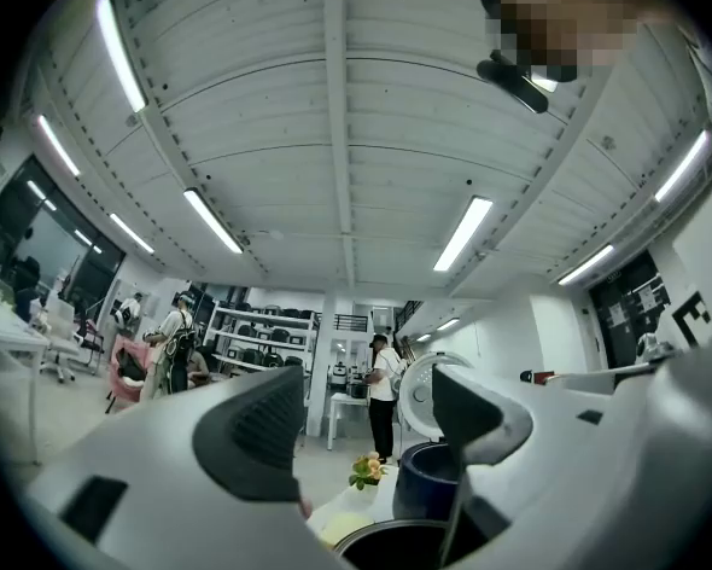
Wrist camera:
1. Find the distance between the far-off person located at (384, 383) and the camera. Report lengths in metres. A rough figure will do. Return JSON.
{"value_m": 2.0}
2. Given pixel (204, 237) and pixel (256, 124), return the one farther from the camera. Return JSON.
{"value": "pixel (204, 237)"}
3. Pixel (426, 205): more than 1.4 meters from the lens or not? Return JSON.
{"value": true}
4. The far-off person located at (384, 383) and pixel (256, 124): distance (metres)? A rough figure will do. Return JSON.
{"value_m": 3.0}
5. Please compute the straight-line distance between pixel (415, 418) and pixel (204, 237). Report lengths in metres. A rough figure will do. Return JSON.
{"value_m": 3.9}
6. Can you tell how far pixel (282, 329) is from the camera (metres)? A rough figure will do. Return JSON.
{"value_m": 3.0}
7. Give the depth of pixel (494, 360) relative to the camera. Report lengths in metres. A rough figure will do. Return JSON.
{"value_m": 3.2}
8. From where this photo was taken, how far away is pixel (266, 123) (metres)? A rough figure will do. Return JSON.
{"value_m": 1.2}
